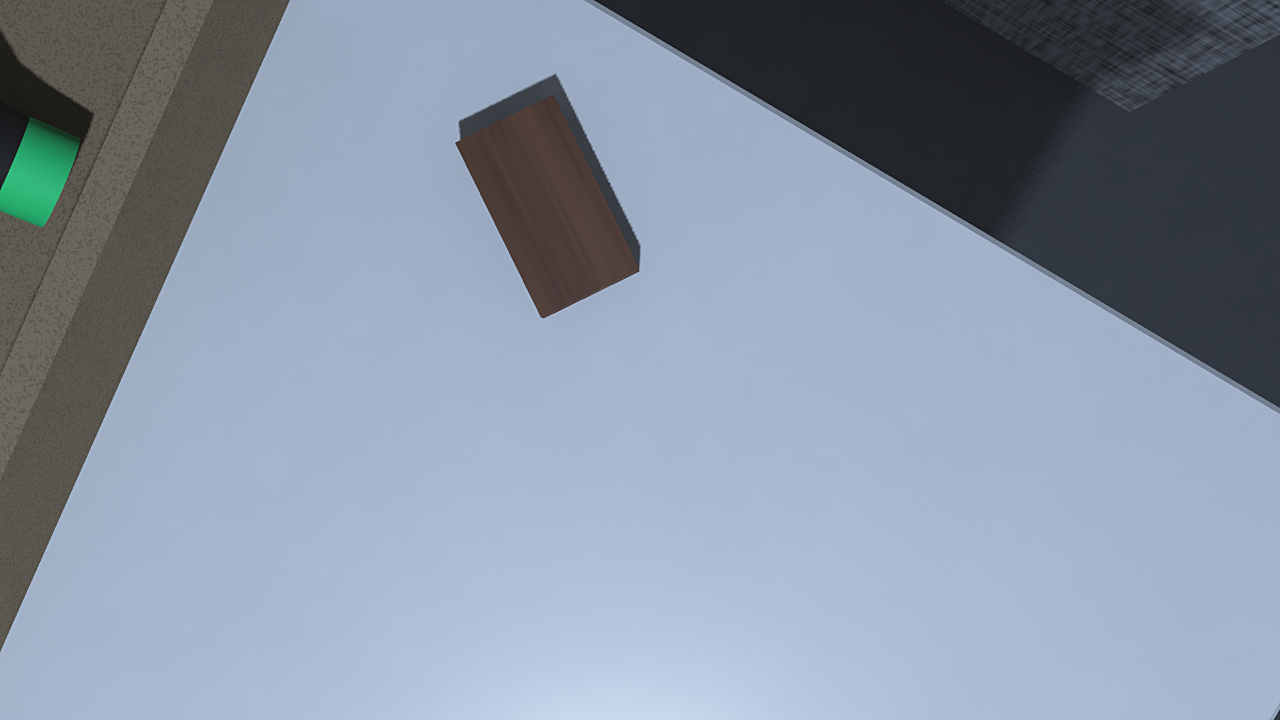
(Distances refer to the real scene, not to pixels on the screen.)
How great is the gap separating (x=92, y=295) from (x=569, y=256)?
0.142m

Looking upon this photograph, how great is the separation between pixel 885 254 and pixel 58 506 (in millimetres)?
273

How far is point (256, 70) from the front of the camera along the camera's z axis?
0.575 m

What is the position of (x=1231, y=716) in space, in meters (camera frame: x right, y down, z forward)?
(0.189, 0.114, 0.576)

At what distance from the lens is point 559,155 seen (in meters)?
0.560

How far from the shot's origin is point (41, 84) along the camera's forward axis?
1.883 ft

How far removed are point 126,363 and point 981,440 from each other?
27.3cm

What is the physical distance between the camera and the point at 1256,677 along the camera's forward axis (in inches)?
22.69

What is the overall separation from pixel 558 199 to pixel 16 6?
0.184m

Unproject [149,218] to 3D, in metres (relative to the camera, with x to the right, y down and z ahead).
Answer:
(-0.144, -0.042, 0.532)

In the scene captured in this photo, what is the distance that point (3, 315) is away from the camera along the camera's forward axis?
0.574 m

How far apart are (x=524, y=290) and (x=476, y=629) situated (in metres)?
0.109

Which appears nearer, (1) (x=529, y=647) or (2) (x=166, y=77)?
(2) (x=166, y=77)

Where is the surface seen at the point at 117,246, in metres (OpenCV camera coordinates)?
(-0.148, -0.032, 0.514)

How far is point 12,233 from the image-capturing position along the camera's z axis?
1.883 ft

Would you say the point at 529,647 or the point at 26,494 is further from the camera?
the point at 529,647

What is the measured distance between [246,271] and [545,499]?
12.0 centimetres

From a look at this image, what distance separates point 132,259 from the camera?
1.748 feet

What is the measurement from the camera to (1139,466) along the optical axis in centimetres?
57.7

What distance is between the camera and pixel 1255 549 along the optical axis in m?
0.577
